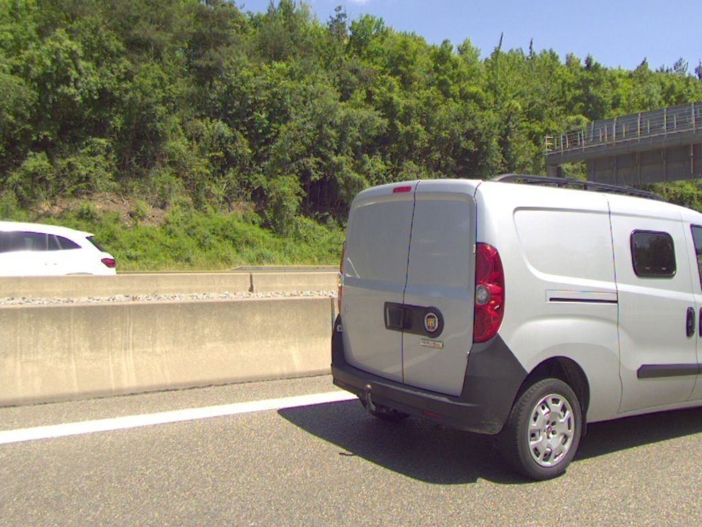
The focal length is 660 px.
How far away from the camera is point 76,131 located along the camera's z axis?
34.8 meters

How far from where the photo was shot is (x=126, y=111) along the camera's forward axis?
36.3m

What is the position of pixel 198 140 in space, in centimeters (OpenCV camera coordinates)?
(-901, -696, 3830)

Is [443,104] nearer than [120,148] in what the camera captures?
No

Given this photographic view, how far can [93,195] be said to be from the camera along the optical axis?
34938 millimetres

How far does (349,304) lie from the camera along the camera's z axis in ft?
13.8

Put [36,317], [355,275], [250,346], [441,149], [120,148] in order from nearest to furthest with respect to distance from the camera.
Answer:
[355,275]
[36,317]
[250,346]
[120,148]
[441,149]

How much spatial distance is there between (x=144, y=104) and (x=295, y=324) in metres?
34.7

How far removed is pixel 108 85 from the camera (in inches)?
1377

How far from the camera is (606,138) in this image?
130 ft

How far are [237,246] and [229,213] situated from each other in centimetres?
195

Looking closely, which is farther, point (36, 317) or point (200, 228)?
point (200, 228)

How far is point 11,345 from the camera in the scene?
18.3 feet

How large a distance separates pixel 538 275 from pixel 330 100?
36639mm

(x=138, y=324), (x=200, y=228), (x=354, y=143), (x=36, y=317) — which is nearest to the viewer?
(x=36, y=317)

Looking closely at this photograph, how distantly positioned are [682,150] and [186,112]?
2850cm

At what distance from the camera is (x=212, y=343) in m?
6.66

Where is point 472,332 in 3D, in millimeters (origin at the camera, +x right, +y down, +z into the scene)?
(705, 385, 3956)

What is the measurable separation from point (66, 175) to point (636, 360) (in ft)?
112

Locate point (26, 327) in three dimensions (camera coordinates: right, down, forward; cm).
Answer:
(-287, 54, 568)

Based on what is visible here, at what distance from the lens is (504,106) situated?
51.5 meters

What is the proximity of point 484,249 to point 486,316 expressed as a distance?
38 centimetres
